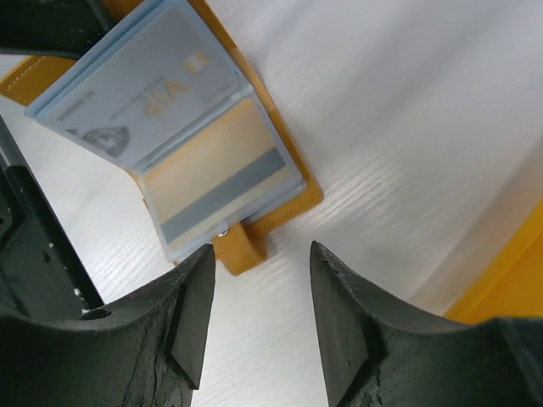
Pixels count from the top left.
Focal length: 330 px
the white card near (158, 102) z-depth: 6.9 in
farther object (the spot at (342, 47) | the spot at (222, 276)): the spot at (222, 276)
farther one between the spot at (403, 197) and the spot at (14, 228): the spot at (14, 228)
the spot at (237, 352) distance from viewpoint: 7.9 in
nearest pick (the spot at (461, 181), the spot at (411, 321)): the spot at (411, 321)
